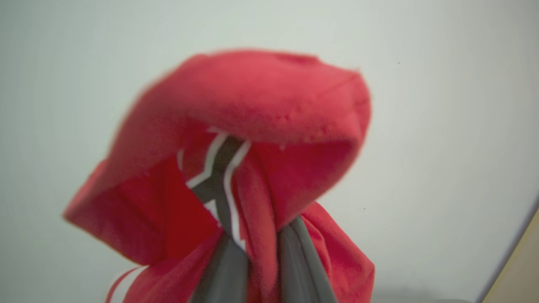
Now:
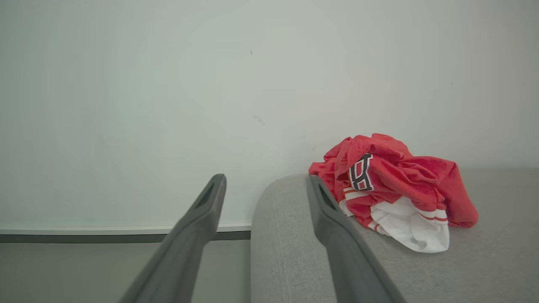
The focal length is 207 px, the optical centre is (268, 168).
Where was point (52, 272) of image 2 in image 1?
out of view
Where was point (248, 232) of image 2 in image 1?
out of view
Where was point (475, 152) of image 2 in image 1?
[403, 287]
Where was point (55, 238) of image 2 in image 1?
out of view
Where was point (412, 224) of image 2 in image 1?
out of view
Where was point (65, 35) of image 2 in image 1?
out of view
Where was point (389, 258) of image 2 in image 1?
out of view
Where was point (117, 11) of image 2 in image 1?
[42, 77]
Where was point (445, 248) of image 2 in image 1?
out of view
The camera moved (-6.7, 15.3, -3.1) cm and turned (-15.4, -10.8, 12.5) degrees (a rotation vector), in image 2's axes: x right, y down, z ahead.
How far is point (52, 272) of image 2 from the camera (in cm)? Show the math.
In image 1: out of view, so can't triangulate
Depth by eye: about 57.9 cm
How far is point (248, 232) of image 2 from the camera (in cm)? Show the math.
In image 1: out of view, so can't triangulate
Depth by eye: about 71.9 cm
